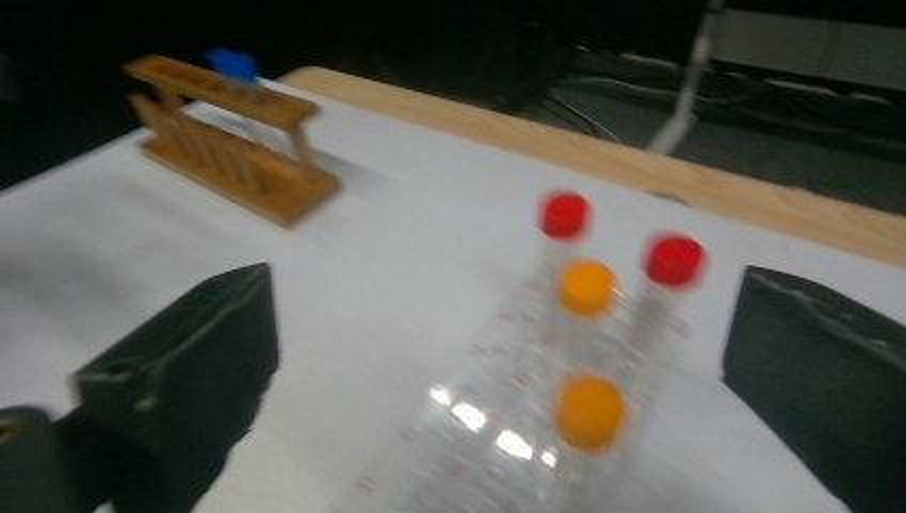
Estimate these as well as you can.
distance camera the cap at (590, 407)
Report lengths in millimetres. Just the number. 135
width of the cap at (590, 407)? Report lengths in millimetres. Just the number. 20
